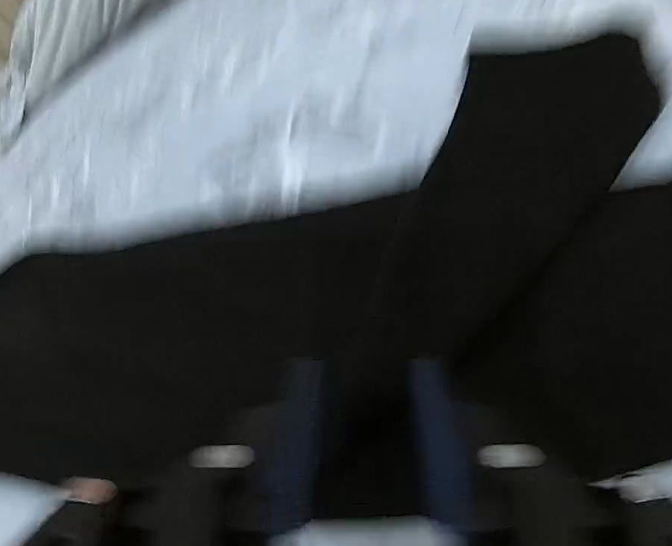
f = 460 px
depth of the spot at pixel <79, 299>
Maybe 12.0 inches.
Straight-line distance, the spot at pixel <85, 230> to the spot at pixel <79, 299>?
Estimated: 4.5 inches.
How far back from the lens is the spot at pixel <621, 44>?
It's roughly 8.1 inches from the lens.
Give me the direct distance from the spot at pixel <110, 12> to the spot at pixel <347, 299>.
I get 34.4 inches.
what depth is the spot at pixel <85, 230> at
Depth: 15.4 inches.
